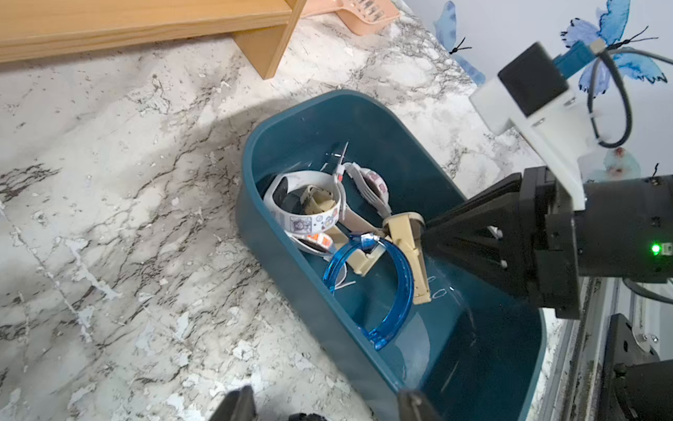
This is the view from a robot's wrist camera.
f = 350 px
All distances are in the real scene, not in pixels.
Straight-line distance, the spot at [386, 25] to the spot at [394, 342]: 40.2 cm.
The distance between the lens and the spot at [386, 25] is 49.4 cm.
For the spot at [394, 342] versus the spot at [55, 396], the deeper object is the spot at [394, 342].
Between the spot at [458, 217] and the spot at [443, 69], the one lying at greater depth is the spot at [443, 69].
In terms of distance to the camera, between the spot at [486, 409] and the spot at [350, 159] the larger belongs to the spot at [350, 159].
